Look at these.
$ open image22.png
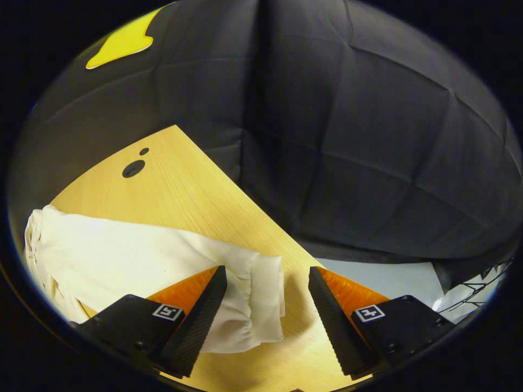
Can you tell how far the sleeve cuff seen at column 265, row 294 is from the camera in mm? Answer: 127 millimeters
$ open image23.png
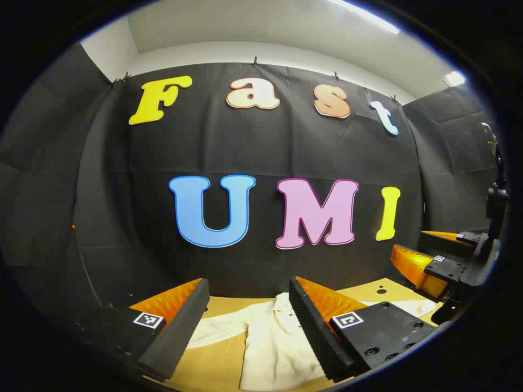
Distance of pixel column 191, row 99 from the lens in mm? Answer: 627 millimeters
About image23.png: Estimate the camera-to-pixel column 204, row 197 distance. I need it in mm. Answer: 627 millimeters
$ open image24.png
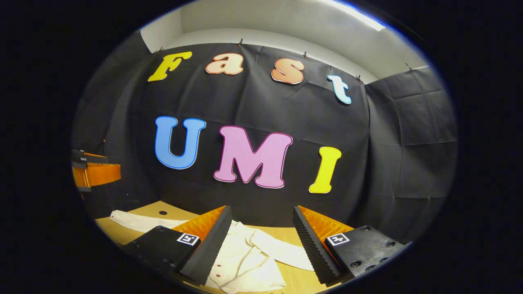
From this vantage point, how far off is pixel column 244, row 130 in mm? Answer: 613 millimeters
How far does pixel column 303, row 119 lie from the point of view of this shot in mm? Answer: 665 millimeters
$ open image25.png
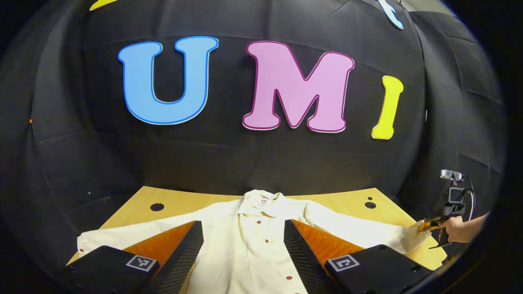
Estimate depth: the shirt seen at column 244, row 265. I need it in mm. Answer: 338 millimeters
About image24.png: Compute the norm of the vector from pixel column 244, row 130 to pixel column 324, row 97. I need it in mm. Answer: 557 millimeters
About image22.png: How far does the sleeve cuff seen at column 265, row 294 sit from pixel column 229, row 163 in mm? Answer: 543 millimeters
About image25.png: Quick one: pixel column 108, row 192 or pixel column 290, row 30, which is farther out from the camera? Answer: pixel column 108, row 192
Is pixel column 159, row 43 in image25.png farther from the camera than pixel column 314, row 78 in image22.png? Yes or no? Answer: yes
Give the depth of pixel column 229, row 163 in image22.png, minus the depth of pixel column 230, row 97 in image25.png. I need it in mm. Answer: 119 millimeters
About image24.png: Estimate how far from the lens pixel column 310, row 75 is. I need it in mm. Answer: 701 millimeters
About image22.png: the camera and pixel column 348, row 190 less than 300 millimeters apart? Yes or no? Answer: no
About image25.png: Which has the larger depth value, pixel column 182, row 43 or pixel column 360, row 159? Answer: pixel column 360, row 159
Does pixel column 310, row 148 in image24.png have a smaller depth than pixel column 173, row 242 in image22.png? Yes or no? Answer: no
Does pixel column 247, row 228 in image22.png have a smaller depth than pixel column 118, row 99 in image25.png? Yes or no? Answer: yes
